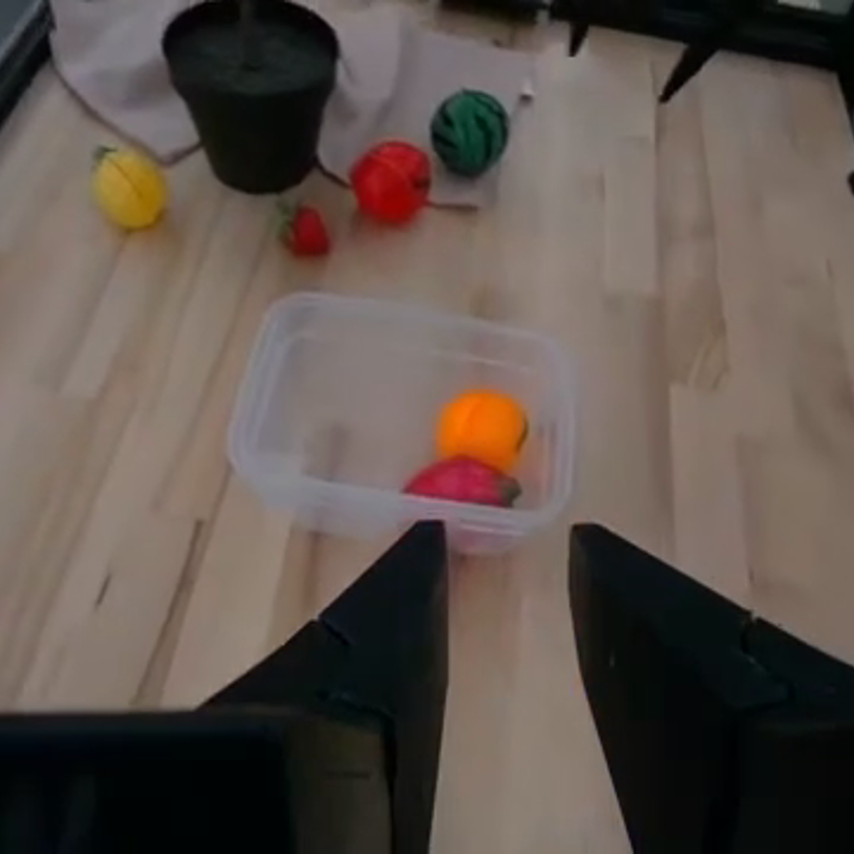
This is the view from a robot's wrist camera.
In a right-to-left scan of the image, is the lemon met before or after the midpoint?
Answer: after
For a person facing the camera, which one is on their left, the lemon or the pink-red fruit at pixel (461, 485)?
Answer: the pink-red fruit
To swap the places of the watermelon and the strawberry at pixel (304, 231), which way in the image must the watermelon move, left or right?
Answer: left
If this photo were printed on thin paper and held up to a light, would the strawberry at pixel (304, 231) look to the right or left of the watermelon when seen from the front?
Answer: left
